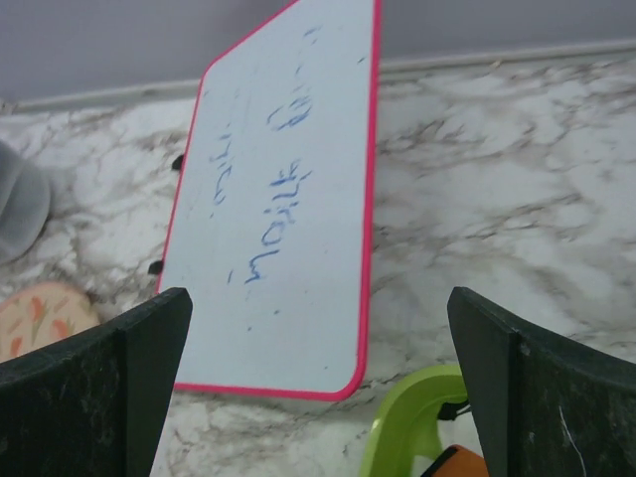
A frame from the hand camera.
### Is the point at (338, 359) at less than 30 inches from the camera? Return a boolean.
True

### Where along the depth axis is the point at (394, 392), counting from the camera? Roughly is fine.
13 inches, roughly.

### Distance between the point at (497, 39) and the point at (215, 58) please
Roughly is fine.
I get 15 inches.

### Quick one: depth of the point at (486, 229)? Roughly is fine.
The point at (486, 229) sits about 18 inches away.

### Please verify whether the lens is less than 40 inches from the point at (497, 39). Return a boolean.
True

